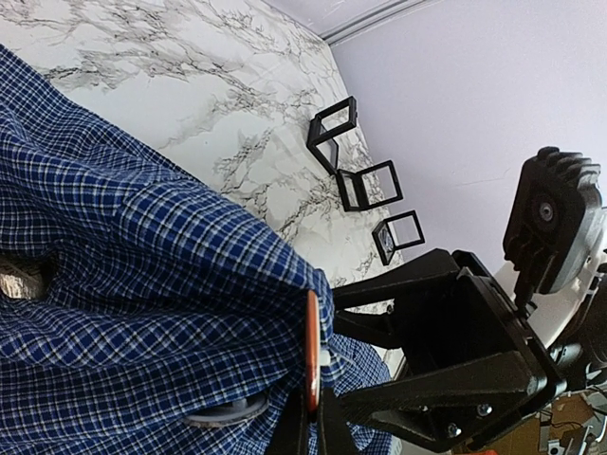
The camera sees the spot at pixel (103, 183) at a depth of 10.2 cm.
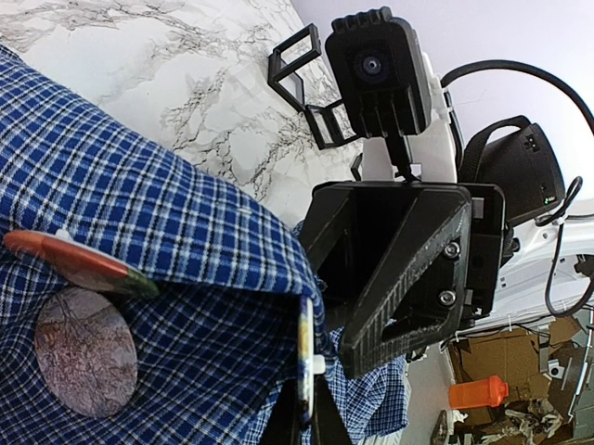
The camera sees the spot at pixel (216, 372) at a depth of 10.1 cm.
